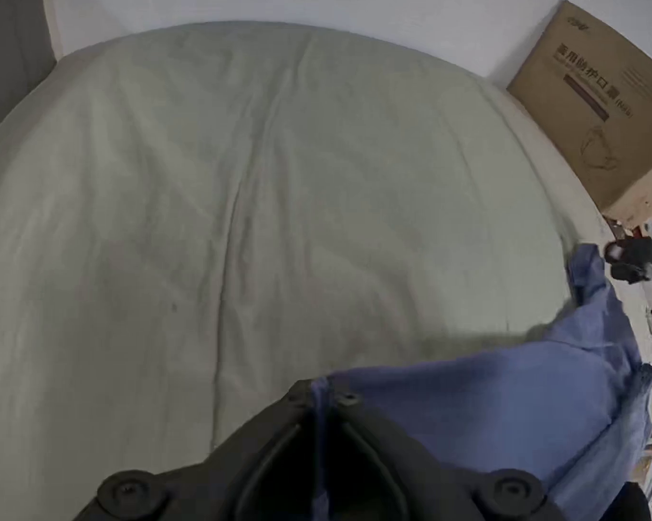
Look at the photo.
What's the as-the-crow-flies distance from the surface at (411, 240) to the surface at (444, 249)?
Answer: Around 1.5 inches.
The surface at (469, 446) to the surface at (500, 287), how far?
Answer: Around 6.3 inches.
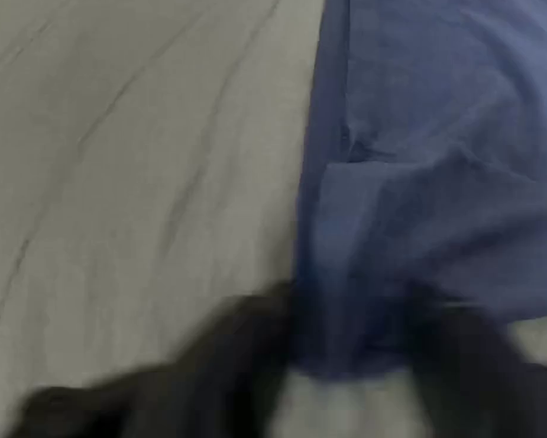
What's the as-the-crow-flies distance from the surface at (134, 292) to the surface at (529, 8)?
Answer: Around 11.8 inches.
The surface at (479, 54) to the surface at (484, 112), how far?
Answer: Around 1.7 inches.
